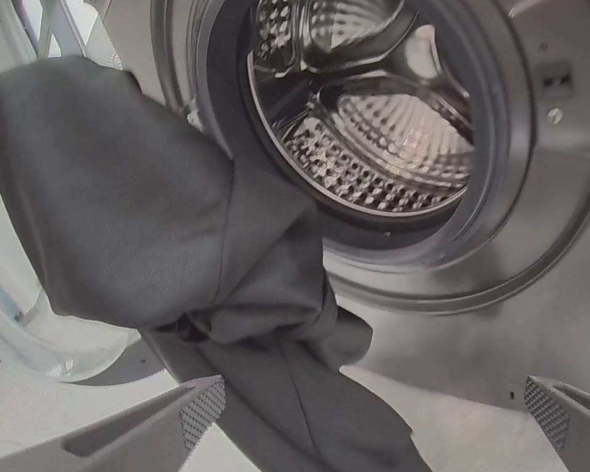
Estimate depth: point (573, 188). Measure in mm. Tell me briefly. Maybe 156 millimetres.
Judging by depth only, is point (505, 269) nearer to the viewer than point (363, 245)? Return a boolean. true
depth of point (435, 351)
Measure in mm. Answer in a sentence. It's 381 millimetres away.
